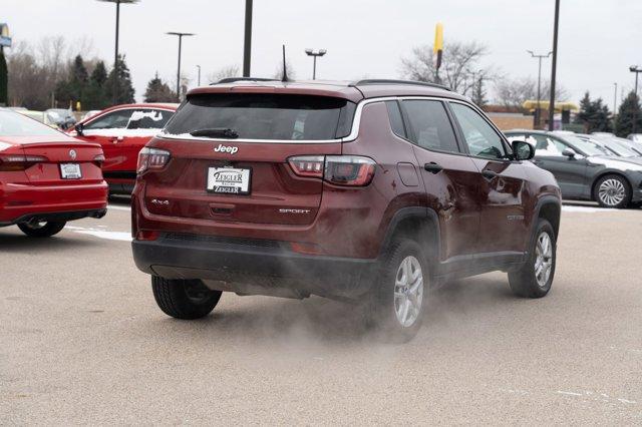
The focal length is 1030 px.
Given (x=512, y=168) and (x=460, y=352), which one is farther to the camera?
(x=512, y=168)

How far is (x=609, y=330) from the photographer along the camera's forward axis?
7535 mm

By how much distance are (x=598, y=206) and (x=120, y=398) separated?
18438mm

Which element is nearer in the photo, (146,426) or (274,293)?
(146,426)

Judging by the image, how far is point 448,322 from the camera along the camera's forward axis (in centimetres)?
777

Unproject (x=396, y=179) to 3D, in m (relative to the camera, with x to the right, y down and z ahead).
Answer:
(0.48, -0.21, 6.54)

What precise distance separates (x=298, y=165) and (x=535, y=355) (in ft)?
6.41

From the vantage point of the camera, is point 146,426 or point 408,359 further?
point 408,359

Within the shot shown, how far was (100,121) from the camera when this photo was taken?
1709cm

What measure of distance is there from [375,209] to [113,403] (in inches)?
80.5

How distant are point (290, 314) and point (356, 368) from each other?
1.84 meters

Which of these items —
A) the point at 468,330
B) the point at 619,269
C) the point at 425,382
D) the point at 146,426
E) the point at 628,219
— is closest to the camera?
the point at 146,426

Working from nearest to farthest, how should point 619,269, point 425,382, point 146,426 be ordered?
1. point 146,426
2. point 425,382
3. point 619,269

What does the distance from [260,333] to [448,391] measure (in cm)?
185

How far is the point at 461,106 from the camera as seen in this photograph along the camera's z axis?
8.06m

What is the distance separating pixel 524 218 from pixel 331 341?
8.04 ft

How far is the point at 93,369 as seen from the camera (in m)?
5.92

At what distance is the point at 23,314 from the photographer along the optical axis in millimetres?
7551

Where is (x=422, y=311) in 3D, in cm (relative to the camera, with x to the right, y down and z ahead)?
(69, 66, 695)

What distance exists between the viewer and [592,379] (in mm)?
5938

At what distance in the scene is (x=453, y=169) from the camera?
7336mm

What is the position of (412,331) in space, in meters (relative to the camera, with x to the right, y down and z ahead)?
(0.61, 0.78, 6.83)

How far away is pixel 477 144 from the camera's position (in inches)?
315
